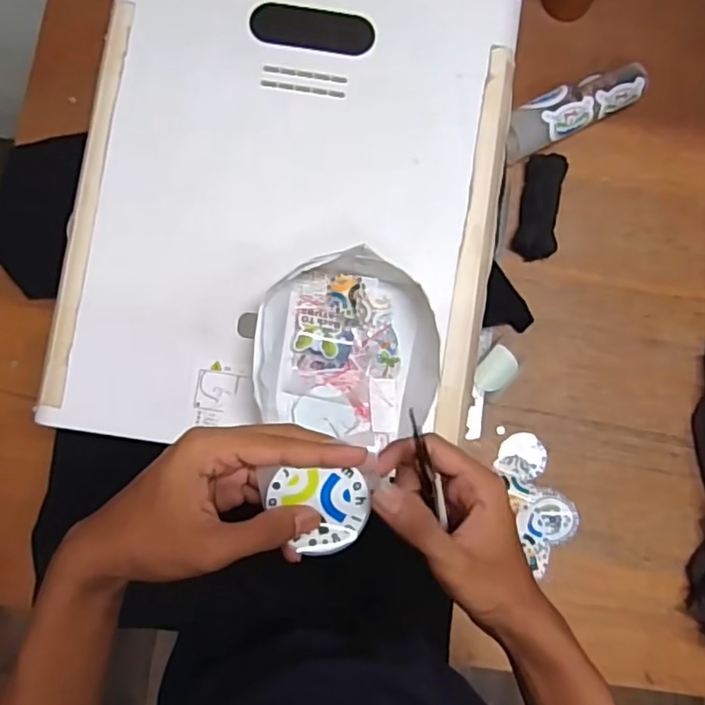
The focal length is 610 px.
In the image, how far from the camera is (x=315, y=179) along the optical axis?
1.992 ft

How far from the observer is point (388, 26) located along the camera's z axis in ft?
2.046

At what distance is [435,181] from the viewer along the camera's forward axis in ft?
1.979

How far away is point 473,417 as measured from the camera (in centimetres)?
73.9

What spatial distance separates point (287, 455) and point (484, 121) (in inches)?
17.07

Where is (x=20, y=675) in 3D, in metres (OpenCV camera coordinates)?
(-0.185, 0.181, 0.318)

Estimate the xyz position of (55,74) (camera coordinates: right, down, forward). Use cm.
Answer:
(-38.1, -35.0, 79.2)

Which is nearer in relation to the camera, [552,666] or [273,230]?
[552,666]

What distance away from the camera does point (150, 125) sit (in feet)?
1.983

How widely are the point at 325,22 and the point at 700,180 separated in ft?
1.676

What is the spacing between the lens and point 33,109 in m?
0.776

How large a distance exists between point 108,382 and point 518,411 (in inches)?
18.45

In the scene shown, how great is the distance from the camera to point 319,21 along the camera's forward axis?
24.76 inches

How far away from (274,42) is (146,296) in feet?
0.927

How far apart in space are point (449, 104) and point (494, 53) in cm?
7.6

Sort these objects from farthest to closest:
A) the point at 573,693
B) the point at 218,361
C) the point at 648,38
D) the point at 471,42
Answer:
the point at 648,38 → the point at 471,42 → the point at 218,361 → the point at 573,693

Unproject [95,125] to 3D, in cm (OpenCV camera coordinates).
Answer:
(-25.2, -21.8, 60.2)

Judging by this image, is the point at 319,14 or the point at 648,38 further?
the point at 648,38

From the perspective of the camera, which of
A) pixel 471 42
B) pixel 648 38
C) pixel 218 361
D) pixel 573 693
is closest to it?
pixel 573 693

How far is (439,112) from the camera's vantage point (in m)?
0.609

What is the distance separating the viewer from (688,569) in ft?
2.360

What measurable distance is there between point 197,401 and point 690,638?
2.070 ft
